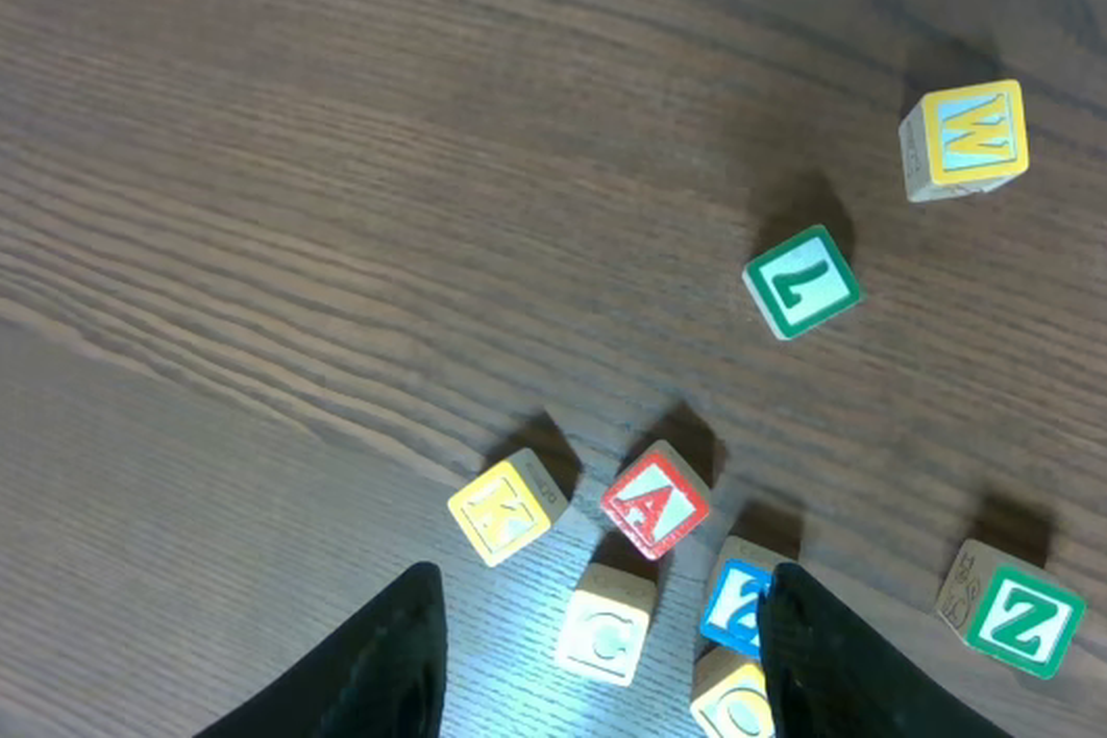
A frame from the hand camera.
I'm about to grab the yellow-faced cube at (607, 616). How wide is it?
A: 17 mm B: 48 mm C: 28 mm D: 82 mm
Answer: C
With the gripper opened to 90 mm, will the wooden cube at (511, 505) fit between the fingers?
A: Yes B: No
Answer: A
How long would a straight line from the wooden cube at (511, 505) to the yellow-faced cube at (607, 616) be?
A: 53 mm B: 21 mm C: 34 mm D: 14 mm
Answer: A
